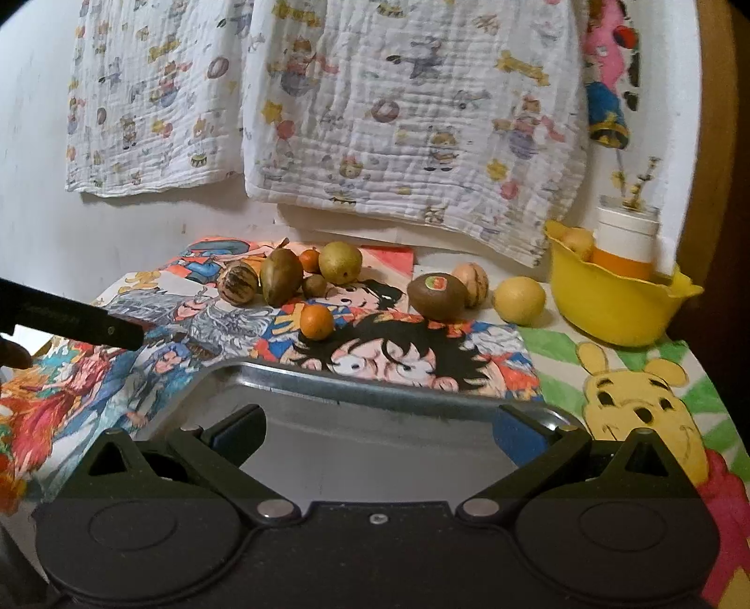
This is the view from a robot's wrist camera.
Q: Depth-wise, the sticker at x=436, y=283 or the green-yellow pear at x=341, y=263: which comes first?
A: the sticker
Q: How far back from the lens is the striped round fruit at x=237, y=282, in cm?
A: 35.7 centimetres
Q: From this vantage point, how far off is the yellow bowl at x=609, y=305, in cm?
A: 31.5 centimetres
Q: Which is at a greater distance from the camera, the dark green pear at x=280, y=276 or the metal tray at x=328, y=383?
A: the dark green pear
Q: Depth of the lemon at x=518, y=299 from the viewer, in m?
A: 0.364 metres
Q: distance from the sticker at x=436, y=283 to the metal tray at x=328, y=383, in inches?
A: 6.4 inches
